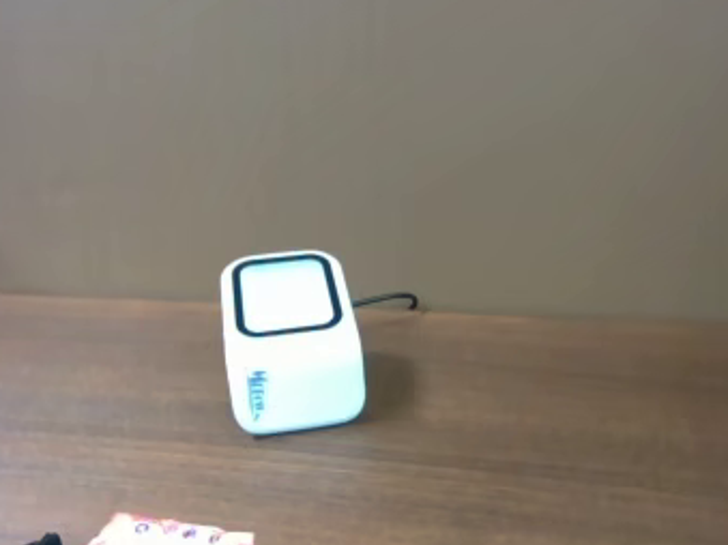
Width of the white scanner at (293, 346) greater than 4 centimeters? Yes.
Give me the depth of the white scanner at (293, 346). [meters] Roughly 0.47 meters.
